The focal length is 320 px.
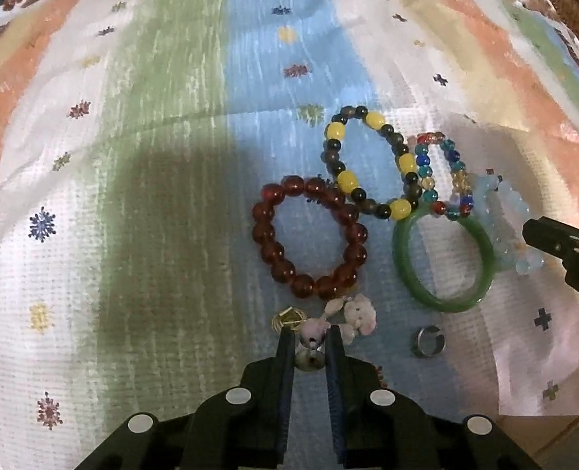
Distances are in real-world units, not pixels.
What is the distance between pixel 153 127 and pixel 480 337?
26.3 cm

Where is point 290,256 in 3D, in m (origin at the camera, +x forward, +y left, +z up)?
(0.179, -0.001, -0.012)

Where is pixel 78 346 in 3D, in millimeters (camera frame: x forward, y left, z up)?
(142, 121, -60)

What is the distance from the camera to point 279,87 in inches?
8.89

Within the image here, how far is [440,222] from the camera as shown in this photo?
0.193 metres

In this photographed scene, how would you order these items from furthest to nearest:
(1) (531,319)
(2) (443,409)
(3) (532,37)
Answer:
(3) (532,37), (1) (531,319), (2) (443,409)

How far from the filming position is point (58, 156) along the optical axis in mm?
190

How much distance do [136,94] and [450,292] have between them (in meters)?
0.272

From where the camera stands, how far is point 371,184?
19.8 centimetres

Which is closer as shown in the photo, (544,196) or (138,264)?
(138,264)

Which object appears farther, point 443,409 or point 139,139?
point 139,139

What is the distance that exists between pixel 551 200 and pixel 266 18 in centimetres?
32.1

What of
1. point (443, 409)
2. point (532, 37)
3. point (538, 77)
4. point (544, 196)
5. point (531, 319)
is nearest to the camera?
point (443, 409)

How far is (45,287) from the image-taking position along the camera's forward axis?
15.2 cm

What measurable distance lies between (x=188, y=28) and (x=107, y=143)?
5.95 inches

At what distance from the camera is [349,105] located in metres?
0.219

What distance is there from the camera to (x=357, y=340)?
6.40 inches

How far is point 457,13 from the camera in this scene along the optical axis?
0.330 metres

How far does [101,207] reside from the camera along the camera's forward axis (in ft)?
0.576

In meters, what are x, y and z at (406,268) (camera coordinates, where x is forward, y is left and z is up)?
(0.177, -0.069, -0.019)

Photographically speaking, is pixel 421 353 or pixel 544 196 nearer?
pixel 421 353

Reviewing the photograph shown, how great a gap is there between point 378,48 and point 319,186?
17.8 cm

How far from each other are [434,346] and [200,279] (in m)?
0.138
